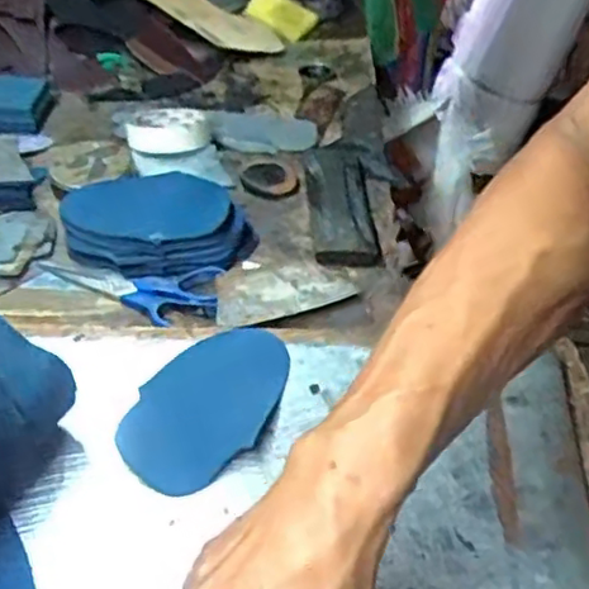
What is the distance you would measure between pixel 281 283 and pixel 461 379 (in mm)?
288

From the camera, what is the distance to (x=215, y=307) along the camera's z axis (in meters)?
0.595

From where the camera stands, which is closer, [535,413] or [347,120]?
[535,413]

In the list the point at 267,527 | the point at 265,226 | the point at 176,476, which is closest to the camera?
the point at 267,527

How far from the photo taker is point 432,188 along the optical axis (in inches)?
43.50

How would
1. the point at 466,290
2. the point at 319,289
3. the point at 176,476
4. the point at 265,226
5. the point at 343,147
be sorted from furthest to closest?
the point at 343,147, the point at 265,226, the point at 319,289, the point at 176,476, the point at 466,290

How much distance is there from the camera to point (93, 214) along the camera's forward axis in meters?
0.616

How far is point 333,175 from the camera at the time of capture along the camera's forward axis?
71.5 cm

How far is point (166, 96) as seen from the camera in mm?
862

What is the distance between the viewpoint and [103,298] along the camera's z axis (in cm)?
60.6

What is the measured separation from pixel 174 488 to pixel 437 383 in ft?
0.668

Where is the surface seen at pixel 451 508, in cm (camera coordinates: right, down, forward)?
(9.2, 12.5, 44.7)

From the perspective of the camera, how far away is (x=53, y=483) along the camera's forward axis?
0.466 meters

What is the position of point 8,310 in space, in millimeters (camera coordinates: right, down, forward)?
(-225, 13, 593)

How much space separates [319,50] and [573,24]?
134.1 centimetres

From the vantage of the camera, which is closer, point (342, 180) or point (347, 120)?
point (342, 180)

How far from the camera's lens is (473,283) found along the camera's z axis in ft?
1.173

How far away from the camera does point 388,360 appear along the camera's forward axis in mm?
342

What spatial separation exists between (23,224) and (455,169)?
630mm

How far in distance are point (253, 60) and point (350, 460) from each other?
2.343 ft

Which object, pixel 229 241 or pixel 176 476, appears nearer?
pixel 176 476

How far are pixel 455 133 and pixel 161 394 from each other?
715 mm

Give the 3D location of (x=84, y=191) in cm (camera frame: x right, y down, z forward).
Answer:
(-17.8, -8.7, 64.1)
